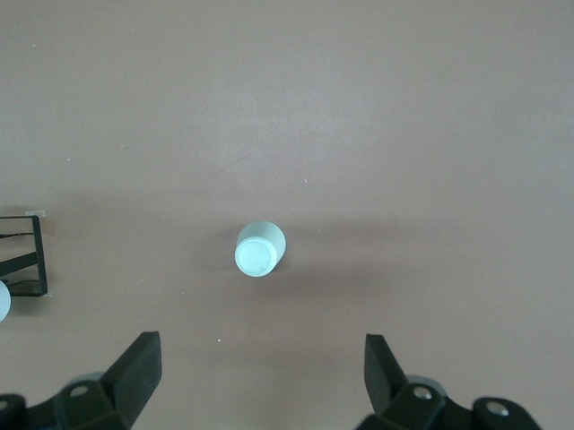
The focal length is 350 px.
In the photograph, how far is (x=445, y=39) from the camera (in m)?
0.497

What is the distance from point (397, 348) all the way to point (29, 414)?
21.69 inches

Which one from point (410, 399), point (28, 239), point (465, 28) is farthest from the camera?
point (28, 239)

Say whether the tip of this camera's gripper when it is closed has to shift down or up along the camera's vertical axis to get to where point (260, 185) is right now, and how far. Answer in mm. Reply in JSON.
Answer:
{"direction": "up", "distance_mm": 107}

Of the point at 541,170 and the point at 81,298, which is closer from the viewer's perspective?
the point at 541,170

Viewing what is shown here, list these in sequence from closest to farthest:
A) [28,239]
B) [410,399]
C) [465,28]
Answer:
[410,399], [465,28], [28,239]

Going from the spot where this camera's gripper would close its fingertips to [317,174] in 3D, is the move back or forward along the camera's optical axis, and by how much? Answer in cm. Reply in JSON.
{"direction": "forward", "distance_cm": 36.5}

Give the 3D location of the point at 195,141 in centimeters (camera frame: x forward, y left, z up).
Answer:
(52.6, 14.3, 11.3)

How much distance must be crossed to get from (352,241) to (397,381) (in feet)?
1.420

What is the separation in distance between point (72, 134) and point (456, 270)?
0.633m

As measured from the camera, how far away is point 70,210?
1.789ft

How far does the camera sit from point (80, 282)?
1.843 feet

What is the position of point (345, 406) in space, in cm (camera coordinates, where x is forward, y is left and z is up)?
(58.1, -9.5, -32.1)

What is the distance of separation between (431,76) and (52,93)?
0.567 meters

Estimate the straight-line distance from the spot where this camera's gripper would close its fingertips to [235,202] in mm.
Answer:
390

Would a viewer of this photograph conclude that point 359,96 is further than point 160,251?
No

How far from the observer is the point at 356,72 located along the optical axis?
506mm

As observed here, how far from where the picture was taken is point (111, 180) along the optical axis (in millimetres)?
537

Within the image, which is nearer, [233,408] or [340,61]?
[340,61]

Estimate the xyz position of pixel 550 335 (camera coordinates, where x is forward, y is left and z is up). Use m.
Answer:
(0.555, -0.421, -0.193)

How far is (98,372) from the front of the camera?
1.908 feet

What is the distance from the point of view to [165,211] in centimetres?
54.2

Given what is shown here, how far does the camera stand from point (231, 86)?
51.3 centimetres

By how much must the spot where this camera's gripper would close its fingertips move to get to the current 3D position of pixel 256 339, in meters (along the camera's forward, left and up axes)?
(0.405, 0.042, -0.143)

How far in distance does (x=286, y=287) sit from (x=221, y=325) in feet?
0.415

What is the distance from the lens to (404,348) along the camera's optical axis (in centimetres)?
56.5

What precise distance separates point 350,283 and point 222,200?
0.240m
